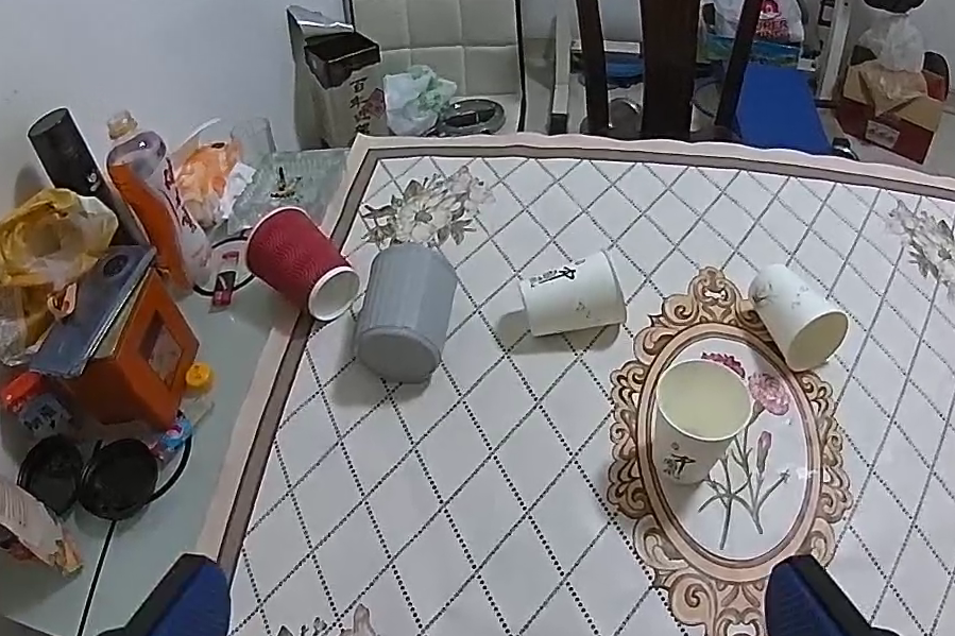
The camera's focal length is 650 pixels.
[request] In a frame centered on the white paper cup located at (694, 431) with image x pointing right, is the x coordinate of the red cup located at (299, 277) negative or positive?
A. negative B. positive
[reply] A.
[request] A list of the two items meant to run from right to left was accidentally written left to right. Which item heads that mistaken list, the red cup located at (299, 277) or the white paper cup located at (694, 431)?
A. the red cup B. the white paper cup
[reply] A.
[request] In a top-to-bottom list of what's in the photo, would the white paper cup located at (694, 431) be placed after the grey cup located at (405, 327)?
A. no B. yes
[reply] B.
